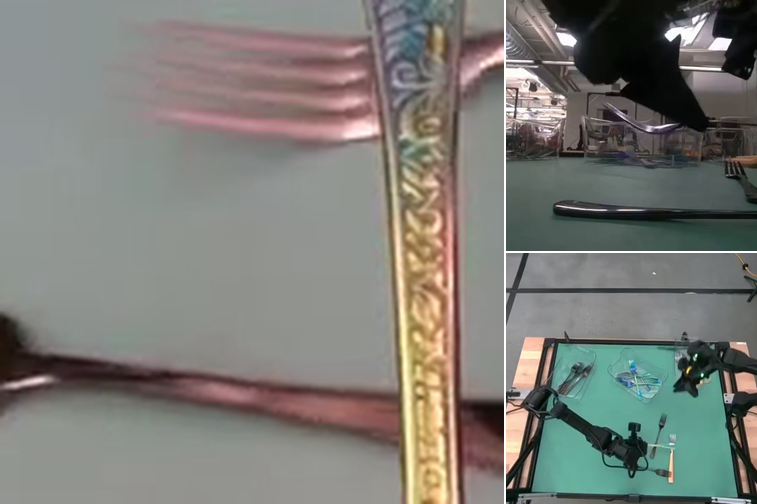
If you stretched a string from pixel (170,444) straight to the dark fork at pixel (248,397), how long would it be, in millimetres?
17 mm.
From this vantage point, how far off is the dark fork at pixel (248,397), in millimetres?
185 mm.
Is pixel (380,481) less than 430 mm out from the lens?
Yes.
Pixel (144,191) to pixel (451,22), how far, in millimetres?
116 mm.
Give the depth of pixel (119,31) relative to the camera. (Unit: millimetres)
247 mm.
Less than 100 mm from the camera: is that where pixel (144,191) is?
No.
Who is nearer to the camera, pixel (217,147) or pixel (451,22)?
Pixel (451,22).
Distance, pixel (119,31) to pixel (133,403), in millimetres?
90 mm.
